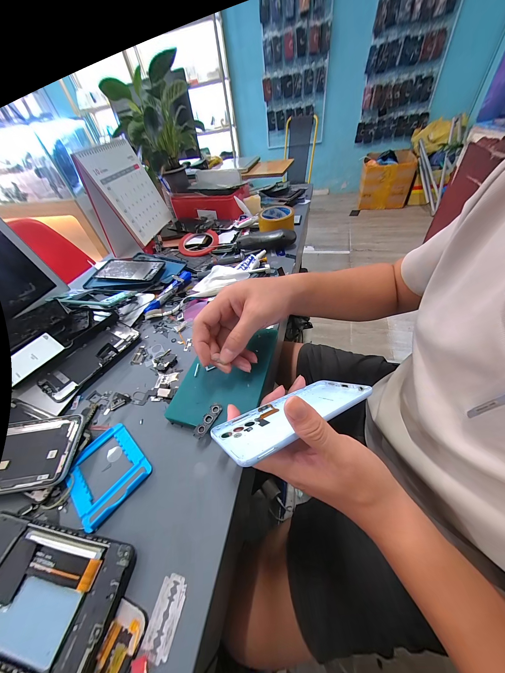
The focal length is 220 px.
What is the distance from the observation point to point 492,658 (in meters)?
0.14

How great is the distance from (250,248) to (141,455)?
1.524ft

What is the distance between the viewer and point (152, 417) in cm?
27.9

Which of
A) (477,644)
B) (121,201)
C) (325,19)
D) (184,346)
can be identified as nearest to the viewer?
(477,644)

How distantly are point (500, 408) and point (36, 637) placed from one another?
384 mm

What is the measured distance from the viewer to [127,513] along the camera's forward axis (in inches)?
8.26

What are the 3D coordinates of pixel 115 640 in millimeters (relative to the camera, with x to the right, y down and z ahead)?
(-100, 223, 158)

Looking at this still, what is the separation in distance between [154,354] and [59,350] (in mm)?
143

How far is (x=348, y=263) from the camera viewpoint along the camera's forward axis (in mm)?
1713

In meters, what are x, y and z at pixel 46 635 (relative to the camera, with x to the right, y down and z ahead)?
(-0.149, 0.217, 0.157)

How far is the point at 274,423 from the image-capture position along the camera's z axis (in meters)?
0.21

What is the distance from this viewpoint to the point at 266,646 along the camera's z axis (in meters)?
0.30

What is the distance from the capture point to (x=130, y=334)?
0.37m

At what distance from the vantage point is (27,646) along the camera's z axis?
0.15 m

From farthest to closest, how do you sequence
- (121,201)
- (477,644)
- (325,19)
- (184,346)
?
1. (325,19)
2. (121,201)
3. (184,346)
4. (477,644)

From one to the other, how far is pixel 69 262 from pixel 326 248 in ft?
5.94

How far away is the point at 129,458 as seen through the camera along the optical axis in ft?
0.80

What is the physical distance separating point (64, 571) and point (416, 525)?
0.28 meters

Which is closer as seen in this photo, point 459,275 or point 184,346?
point 459,275

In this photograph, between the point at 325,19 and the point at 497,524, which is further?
the point at 325,19

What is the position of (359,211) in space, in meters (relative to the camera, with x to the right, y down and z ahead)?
(1.126, -1.322, 2.276)

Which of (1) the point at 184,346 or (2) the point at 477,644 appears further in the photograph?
(1) the point at 184,346

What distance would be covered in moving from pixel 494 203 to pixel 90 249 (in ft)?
8.68
